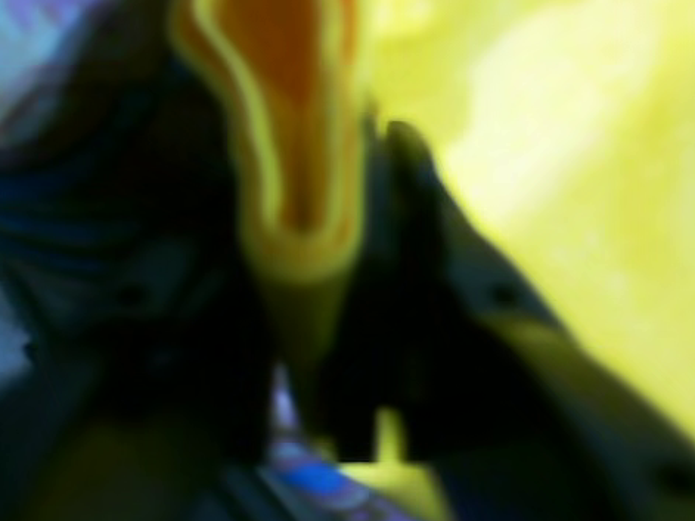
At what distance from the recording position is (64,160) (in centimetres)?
9.6

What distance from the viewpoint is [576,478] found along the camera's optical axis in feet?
0.22

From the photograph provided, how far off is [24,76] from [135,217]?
2.2 cm

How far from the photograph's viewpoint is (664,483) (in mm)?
64

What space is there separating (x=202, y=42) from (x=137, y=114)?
0.01 metres

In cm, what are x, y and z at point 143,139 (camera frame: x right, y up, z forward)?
(-2.4, 1.5, 9.5)

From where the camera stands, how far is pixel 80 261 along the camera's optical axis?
0.341 feet

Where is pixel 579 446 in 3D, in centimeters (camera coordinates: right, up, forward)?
(1.9, -1.5, 6.7)

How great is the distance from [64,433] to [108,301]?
2.0cm

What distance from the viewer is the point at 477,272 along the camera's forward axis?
89 mm

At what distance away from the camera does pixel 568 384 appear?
0.242ft

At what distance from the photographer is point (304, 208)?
0.10m

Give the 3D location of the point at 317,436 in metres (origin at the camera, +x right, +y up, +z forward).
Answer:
(-0.004, -0.022, 0.102)

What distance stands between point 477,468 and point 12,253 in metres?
0.07

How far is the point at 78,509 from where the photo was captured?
0.219ft

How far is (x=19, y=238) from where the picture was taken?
10.2 centimetres
